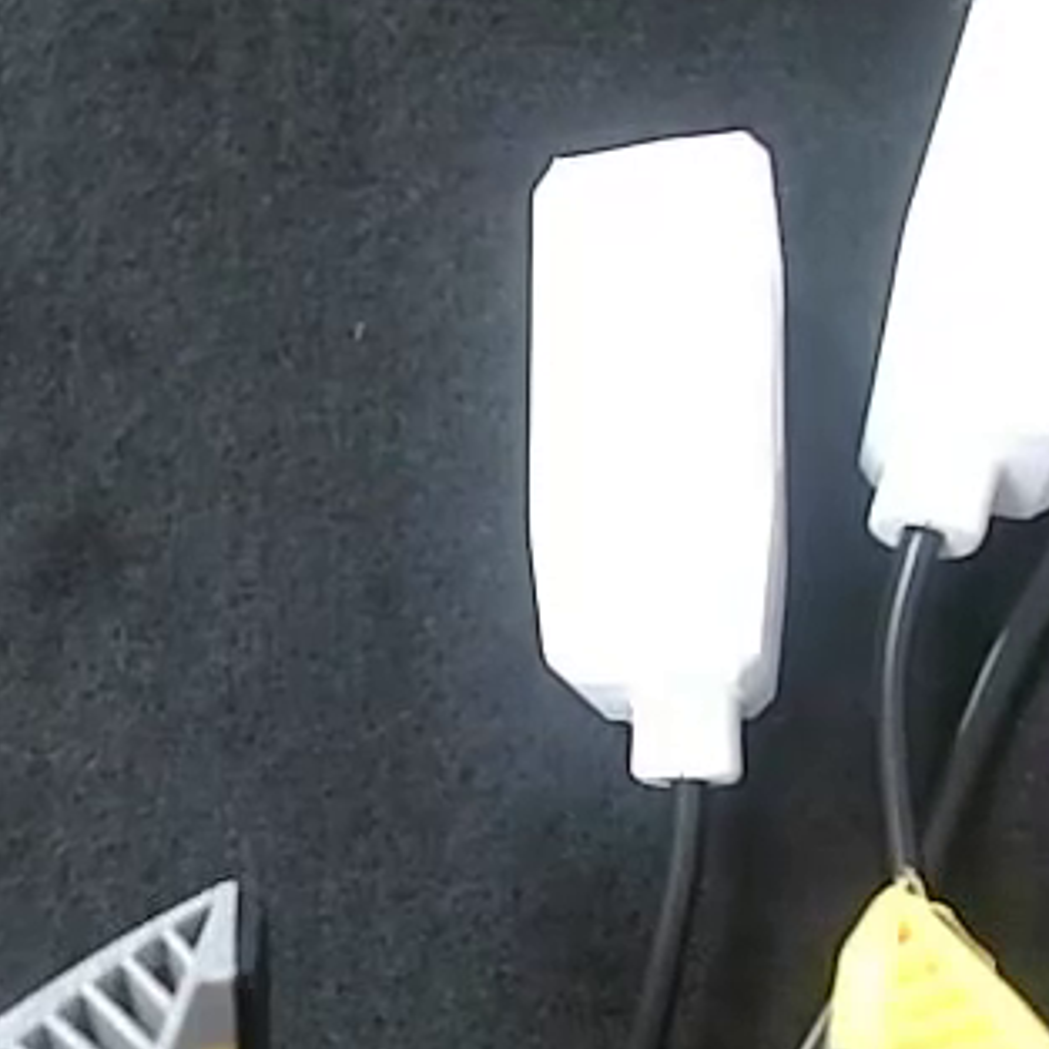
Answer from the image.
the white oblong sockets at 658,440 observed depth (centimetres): 13.8
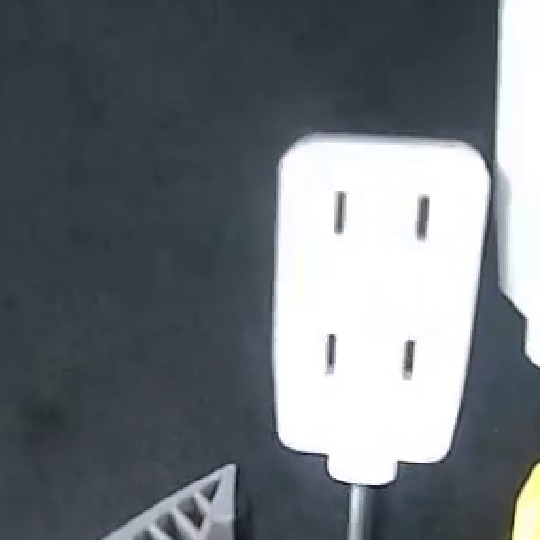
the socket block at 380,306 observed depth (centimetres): 12.2
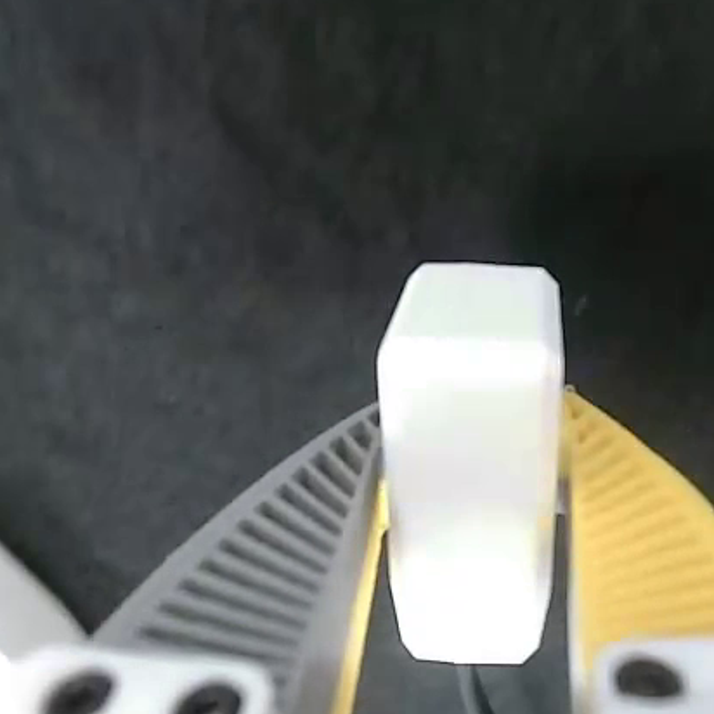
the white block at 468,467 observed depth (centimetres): 10.2
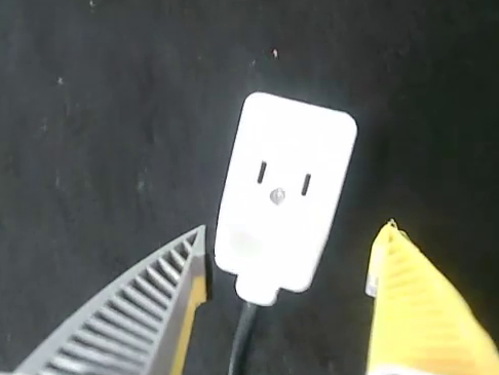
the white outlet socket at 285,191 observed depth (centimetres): 12.5
